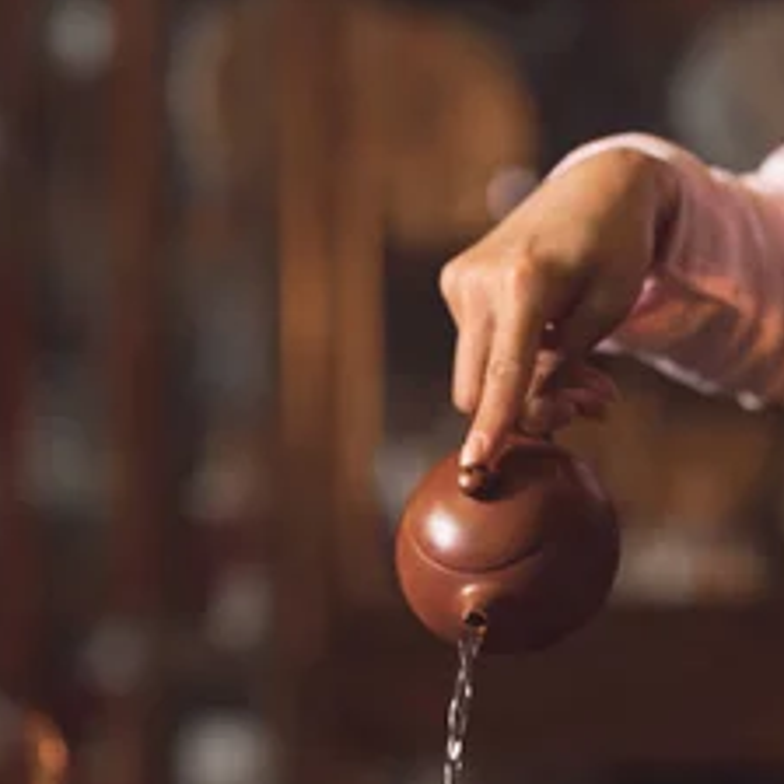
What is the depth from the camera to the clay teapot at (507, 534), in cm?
186.0
